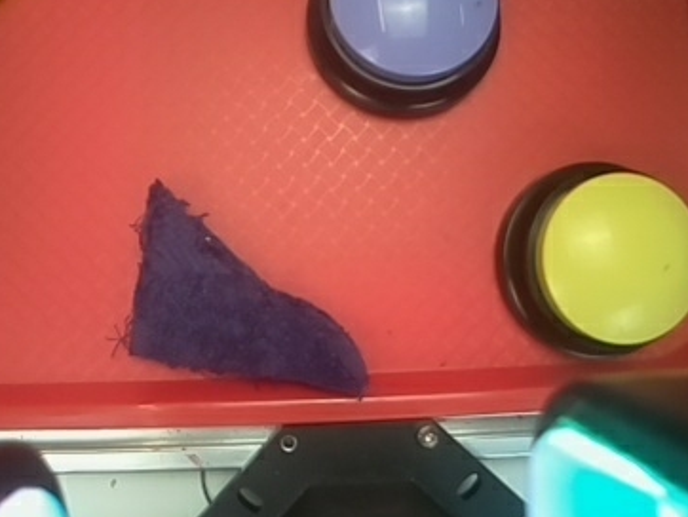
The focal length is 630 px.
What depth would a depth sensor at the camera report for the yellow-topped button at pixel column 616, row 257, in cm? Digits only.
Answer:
25.5
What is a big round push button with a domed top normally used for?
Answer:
It is normally pressed to trigger something, such as a sound or a signal.
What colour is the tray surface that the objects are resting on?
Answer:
The tray surface is red.
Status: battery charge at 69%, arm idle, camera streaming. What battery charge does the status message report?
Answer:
The status message reports a battery charge of 69%.
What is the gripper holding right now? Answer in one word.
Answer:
Nothing
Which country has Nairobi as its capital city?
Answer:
Kenya
